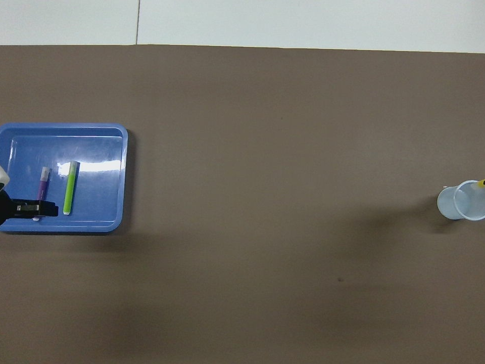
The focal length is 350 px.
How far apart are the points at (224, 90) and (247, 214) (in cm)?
33.5
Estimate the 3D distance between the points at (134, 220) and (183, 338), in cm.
30.9
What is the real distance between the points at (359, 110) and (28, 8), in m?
0.944
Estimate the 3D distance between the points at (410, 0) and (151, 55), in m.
0.730
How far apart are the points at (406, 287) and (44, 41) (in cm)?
114.0
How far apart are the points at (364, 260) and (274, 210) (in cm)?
25.5
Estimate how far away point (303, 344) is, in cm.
82.6
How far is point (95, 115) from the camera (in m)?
0.896
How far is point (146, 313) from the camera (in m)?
0.826
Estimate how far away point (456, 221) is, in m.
0.870
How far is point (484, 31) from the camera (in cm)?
94.5
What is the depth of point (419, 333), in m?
0.830
